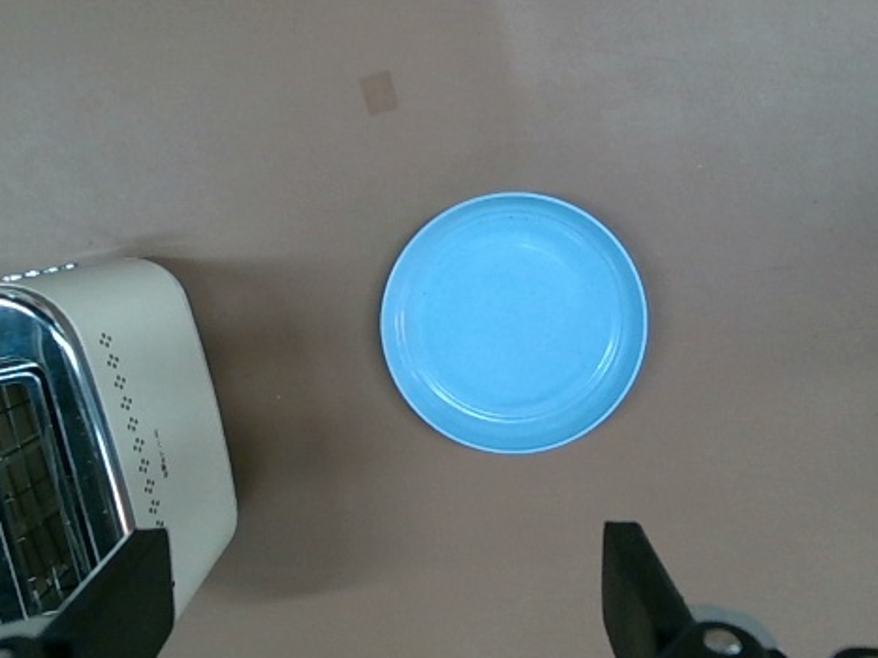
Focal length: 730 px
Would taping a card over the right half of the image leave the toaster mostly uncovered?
Yes.

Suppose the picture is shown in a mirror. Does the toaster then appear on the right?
Yes.

